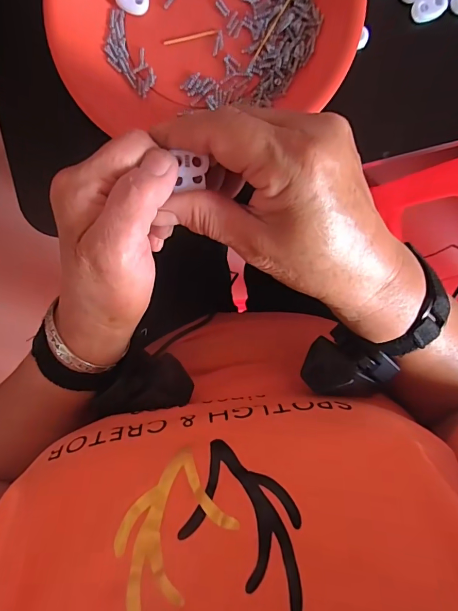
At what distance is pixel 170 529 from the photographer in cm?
17.2

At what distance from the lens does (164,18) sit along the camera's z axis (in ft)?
0.871

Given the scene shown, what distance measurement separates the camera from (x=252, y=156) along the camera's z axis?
0.544ft

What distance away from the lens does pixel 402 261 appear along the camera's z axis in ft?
0.725

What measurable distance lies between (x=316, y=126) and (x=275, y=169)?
0.087 feet

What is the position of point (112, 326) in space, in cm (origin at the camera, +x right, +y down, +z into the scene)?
(-6.3, 1.1, 20.8)

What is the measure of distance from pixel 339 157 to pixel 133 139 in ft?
0.310

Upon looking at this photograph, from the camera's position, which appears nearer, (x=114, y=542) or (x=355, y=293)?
(x=114, y=542)

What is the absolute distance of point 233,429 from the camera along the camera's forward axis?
0.209m

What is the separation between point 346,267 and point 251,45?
0.583 feet

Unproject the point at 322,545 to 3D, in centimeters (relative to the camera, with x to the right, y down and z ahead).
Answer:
(3.8, 9.9, 16.5)

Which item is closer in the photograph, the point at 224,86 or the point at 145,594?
the point at 145,594

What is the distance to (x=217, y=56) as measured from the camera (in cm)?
26.8

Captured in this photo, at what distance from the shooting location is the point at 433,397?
28.3cm

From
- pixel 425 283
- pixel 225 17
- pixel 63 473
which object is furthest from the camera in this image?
pixel 225 17

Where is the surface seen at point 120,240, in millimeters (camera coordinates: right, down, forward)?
(-49, -29, 174)

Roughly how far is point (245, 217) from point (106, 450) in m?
0.142

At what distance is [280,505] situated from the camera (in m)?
0.176

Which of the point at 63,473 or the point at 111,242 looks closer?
the point at 111,242

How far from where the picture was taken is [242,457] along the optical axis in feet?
0.637

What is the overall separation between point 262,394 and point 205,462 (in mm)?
68

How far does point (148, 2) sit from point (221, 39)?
55 millimetres

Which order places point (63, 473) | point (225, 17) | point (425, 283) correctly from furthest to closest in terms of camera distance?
point (225, 17)
point (425, 283)
point (63, 473)
